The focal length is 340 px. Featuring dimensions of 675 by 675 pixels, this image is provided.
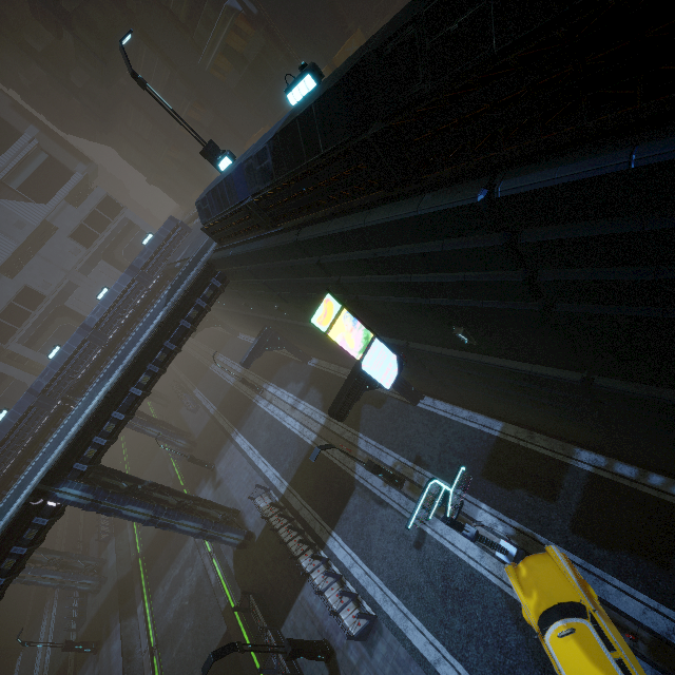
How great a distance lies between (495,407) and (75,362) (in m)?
30.3

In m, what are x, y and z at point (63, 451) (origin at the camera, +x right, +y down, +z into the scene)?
(-12.24, 5.12, 15.09)

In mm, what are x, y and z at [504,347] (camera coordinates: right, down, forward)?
(4570, 274, 9227)

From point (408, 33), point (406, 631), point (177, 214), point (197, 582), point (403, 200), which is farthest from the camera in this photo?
point (177, 214)

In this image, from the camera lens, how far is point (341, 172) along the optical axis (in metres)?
7.34

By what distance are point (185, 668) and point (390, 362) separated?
23435mm

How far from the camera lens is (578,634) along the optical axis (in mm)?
8641

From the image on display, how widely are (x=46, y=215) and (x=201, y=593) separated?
4793cm

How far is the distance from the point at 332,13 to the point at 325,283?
20.6 m

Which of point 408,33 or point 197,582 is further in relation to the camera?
point 197,582

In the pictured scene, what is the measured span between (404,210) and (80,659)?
4030 centimetres

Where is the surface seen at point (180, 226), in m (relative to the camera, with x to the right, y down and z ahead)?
(-13.78, -9.79, 29.70)

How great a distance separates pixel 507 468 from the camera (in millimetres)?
13836

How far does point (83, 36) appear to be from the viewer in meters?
26.3

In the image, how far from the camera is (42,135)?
4469 cm

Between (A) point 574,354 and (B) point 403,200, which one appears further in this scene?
(A) point 574,354

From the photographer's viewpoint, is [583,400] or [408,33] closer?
[408,33]

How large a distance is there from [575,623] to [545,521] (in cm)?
363

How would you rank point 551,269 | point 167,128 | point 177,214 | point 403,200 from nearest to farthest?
point 551,269, point 403,200, point 167,128, point 177,214

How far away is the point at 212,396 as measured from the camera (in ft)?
124

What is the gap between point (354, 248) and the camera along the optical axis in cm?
838

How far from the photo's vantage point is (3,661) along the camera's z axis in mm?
33062

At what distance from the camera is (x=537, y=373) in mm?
9172
